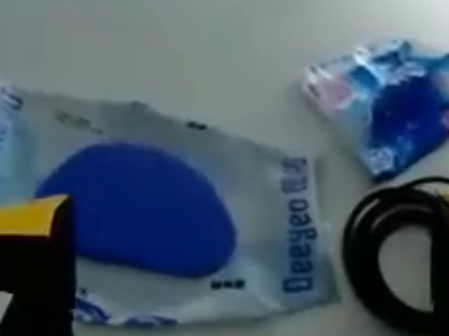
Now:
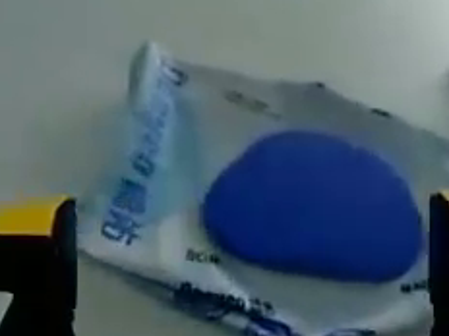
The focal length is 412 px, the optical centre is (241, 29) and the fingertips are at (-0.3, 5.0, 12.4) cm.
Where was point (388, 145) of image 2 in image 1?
[202, 154]
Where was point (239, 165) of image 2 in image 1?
[60, 172]
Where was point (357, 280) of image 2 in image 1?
[169, 274]
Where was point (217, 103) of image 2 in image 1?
[48, 122]
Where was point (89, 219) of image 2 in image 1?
out of view
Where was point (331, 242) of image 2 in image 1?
[137, 238]
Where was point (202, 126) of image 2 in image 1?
[34, 141]
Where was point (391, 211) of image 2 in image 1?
[200, 213]
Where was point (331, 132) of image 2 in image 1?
[147, 143]
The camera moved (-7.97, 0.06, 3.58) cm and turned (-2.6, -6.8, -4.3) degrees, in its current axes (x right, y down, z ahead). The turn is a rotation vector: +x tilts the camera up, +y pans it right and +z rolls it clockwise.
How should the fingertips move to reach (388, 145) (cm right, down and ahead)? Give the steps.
Match in image 1: (202, 154)
Lens distortion: too large to triangulate
Depth ≈ 20.8 cm
Right of the camera ≈ 8.0 cm
Down from the camera ≈ 6.3 cm
From the fingertips = (right, down, depth) - fingertips = (8.0, 6.3, 20.8) - (-0.3, 5.0, 12.4) = (8.3, 1.3, 8.4) cm
If I closed now, would that point be between the fingertips? no
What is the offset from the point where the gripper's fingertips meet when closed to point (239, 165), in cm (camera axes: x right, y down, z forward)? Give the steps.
Match in image 1: (60, 172)
Lens distortion: too large to triangulate
Depth ≈ 18.2 cm
Right of the camera ≈ -0.1 cm
Down from the camera ≈ 6.2 cm
From the fingertips = (right, down, depth) - fingertips = (-0.1, 6.2, 18.2) - (-0.3, 5.0, 12.4) = (0.2, 1.2, 5.8) cm
If I closed now, would that point be between the fingertips? no
